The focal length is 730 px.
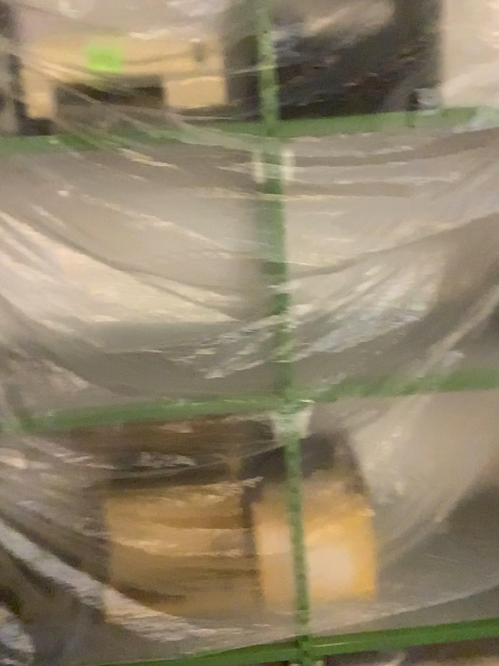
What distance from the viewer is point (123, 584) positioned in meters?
1.95

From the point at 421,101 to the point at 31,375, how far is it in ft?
3.70

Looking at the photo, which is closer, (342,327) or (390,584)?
(342,327)

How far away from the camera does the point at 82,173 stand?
5.27 feet

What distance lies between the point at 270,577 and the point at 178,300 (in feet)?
2.66

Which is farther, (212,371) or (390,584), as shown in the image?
(390,584)

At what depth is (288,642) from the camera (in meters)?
2.06

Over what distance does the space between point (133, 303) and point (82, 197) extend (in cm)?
27

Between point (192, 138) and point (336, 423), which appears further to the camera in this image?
point (336, 423)

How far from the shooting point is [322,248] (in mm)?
1607

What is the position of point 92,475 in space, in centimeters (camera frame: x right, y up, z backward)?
(-38, -35, -180)

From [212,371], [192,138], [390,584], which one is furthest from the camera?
[390,584]

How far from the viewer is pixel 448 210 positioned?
5.28 feet

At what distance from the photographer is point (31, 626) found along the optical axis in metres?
2.03

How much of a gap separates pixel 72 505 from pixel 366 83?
123cm

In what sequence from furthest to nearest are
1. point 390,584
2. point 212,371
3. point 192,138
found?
point 390,584 > point 212,371 > point 192,138

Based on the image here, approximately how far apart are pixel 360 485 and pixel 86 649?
964 millimetres

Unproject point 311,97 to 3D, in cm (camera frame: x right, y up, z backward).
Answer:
(14, 54, -165)

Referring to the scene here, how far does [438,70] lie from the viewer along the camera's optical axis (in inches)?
65.1

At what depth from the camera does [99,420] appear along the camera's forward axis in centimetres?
180

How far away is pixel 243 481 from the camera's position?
183 cm

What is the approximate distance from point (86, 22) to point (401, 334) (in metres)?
1.00

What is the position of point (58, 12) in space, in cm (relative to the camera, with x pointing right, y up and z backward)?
(-39, 65, -147)
